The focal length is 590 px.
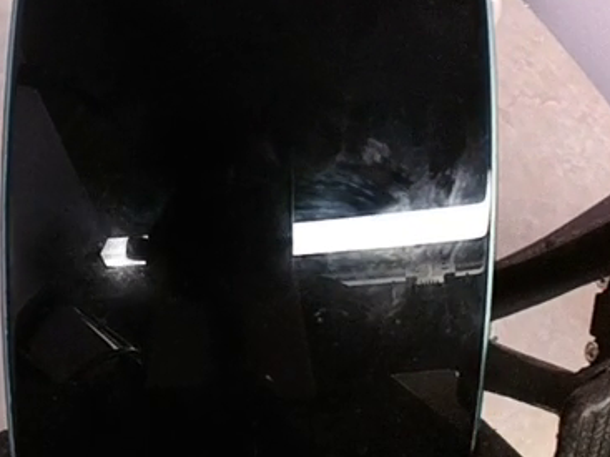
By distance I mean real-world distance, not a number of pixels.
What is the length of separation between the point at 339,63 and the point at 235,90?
0.014 m

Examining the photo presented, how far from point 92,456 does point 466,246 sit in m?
0.060

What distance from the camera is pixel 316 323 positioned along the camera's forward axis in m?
0.078

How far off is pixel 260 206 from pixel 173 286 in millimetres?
15

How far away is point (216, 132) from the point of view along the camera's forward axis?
0.241ft

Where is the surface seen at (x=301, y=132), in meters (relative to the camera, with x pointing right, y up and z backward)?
(0.000, 0.012, -0.075)

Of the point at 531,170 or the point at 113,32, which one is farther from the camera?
the point at 531,170

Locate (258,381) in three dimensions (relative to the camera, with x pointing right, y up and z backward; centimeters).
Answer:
(-0.6, -2.1, -7.8)

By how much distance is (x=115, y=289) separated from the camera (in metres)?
0.074

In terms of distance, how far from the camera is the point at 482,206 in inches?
3.16

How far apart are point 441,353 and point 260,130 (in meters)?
0.040

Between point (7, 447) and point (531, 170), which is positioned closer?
point (7, 447)

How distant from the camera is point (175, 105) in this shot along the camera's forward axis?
73 millimetres

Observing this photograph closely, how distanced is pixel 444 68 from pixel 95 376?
0.209 ft

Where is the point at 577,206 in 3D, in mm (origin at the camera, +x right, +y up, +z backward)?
(221, 13, -443)

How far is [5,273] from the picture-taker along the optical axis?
0.237ft

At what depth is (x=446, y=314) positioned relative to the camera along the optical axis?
0.081m

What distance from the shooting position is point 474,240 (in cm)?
8.0

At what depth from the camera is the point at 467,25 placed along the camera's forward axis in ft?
0.257

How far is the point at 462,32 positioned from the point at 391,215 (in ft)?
0.091
